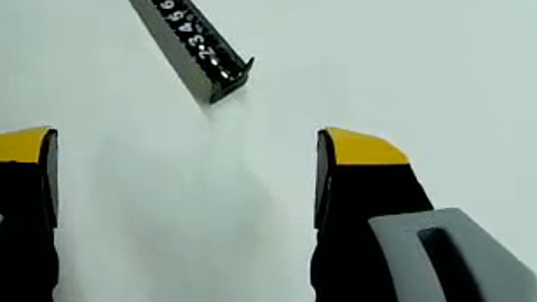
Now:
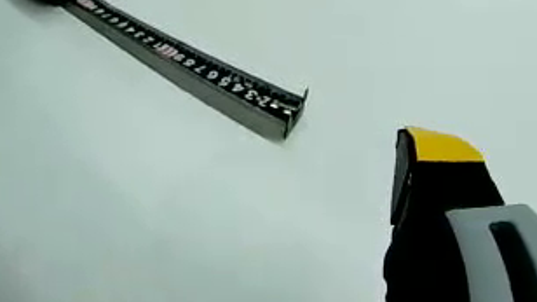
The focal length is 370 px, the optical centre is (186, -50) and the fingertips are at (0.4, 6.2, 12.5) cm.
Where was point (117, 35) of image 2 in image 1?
out of view
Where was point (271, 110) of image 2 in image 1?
[207, 66]
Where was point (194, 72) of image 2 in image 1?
out of view
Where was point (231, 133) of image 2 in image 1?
[162, 78]
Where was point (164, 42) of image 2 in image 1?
out of view
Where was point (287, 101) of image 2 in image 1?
[229, 62]
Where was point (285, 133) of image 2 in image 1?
[212, 98]
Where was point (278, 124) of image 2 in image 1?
[207, 85]
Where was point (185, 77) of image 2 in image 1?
out of view
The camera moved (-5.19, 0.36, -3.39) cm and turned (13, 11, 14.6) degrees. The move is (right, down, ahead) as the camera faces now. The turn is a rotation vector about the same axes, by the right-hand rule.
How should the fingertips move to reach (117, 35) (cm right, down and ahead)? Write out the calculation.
Same point in image 1: out of view, so can't triangulate
Estimated depth ≈ 27.3 cm
Right of the camera ≈ -5.2 cm
Down from the camera ≈ 6.5 cm
From the fingertips = (right, down, depth) - fingertips = (-5.2, 6.5, 27.3) - (0.4, 6.2, 12.5) = (-5.6, 0.3, 14.8) cm
If I closed now, would that point be between the fingertips? no
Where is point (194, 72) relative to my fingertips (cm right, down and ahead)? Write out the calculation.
Same point in image 1: out of view, so can't triangulate
Estimated depth ≈ 23.2 cm
Right of the camera ≈ 0.5 cm
Down from the camera ≈ 7.9 cm
From the fingertips = (right, down, depth) - fingertips = (0.5, 7.9, 23.2) - (0.4, 6.2, 12.5) = (0.1, 1.7, 10.7) cm
If I closed now, would that point be between the fingertips? no
